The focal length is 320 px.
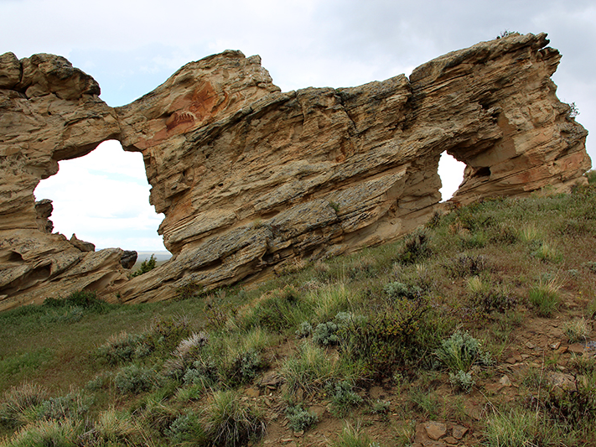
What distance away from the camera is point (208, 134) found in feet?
60.7

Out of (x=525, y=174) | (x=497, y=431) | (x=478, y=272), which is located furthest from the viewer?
(x=525, y=174)

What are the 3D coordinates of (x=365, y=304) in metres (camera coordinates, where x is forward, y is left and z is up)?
(6.34, -1.36, -1.62)

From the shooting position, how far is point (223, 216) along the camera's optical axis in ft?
57.0

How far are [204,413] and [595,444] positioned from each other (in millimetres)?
4326

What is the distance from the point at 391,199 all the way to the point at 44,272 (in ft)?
60.0

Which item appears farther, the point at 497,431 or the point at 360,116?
the point at 360,116

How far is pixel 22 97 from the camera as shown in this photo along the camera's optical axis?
18982 mm

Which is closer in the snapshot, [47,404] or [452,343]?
[452,343]

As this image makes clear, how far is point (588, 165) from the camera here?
57.6 feet

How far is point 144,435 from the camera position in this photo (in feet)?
14.0

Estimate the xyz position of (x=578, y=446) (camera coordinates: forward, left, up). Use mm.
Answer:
(2948, -2674, -2123)

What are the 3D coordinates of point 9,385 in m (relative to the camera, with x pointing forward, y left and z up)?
(7.85, 6.77, -3.81)

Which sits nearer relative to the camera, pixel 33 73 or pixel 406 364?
pixel 406 364

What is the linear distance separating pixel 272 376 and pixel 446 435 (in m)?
2.52

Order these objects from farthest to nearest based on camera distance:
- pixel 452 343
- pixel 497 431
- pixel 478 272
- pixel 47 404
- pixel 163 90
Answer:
pixel 163 90 → pixel 478 272 → pixel 47 404 → pixel 452 343 → pixel 497 431

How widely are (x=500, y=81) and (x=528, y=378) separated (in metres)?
18.2

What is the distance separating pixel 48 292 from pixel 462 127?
74.9ft

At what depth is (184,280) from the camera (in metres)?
15.8

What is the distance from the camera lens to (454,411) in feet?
11.7

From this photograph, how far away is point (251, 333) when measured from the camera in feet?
20.9

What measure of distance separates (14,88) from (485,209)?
26656mm

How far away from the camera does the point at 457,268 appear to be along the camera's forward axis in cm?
715
